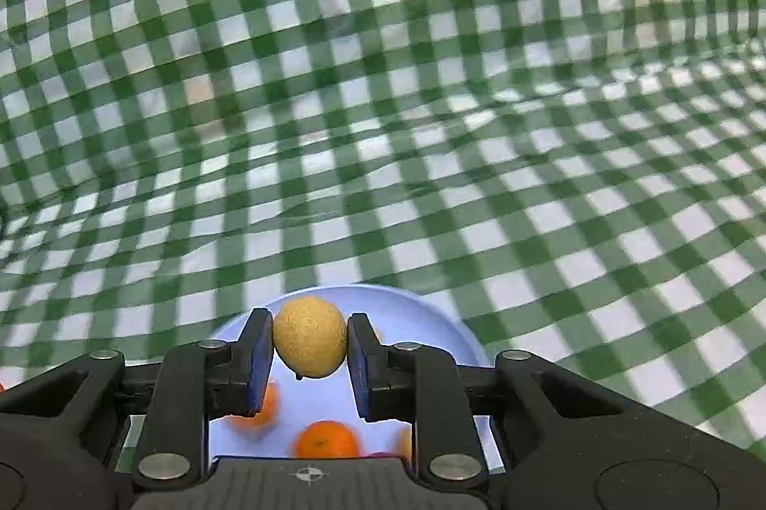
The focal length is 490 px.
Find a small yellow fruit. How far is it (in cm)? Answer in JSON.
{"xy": [310, 336], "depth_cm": 13.3}
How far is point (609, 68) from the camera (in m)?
0.555
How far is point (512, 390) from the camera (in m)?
0.080
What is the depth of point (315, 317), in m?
0.137
